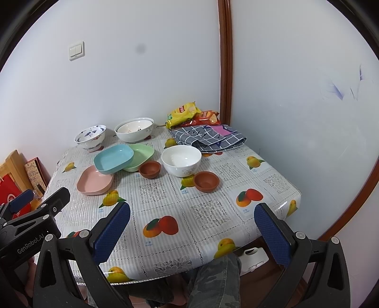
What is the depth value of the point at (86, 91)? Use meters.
About 0.539 meters

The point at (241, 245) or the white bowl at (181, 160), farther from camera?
The white bowl at (181, 160)

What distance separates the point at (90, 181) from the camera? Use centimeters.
About 42.5 centimeters

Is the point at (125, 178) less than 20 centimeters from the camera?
No

